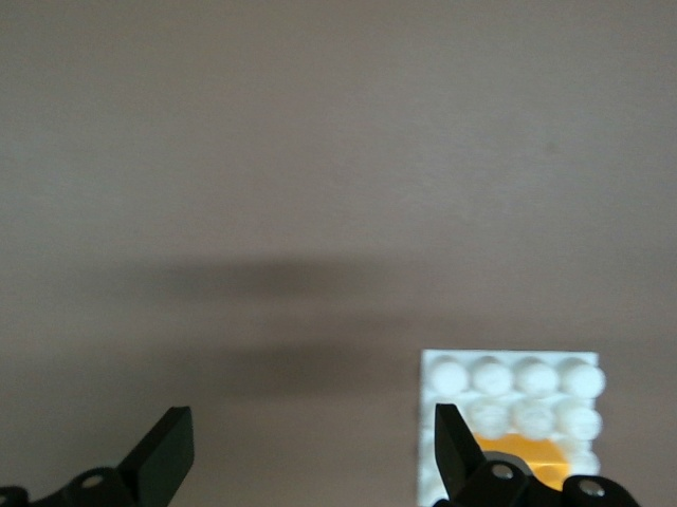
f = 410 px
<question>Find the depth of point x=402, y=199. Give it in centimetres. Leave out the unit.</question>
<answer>30.1</answer>
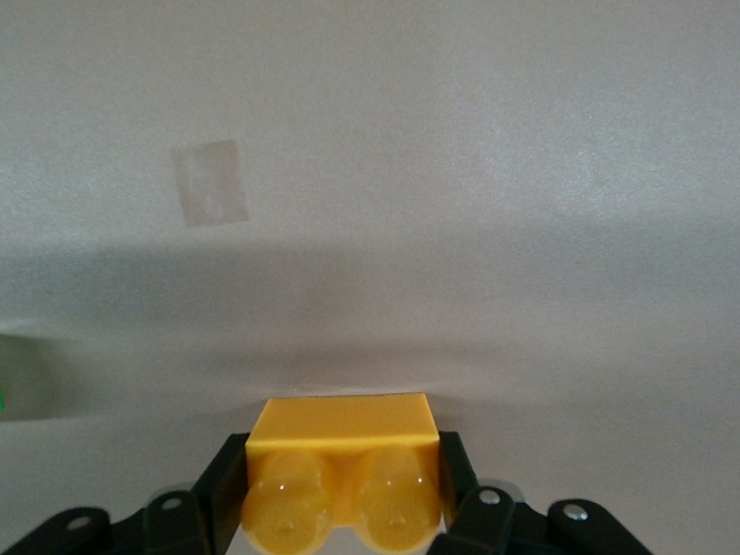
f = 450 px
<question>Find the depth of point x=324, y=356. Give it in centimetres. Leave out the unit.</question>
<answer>17.4</answer>
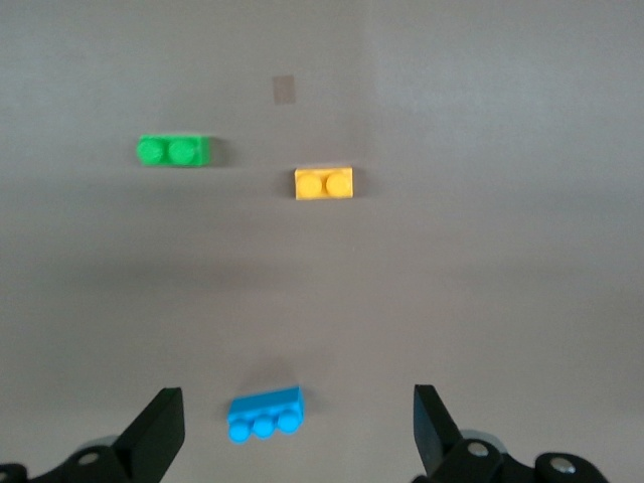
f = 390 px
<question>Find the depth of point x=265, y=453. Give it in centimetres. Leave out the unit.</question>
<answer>56.5</answer>
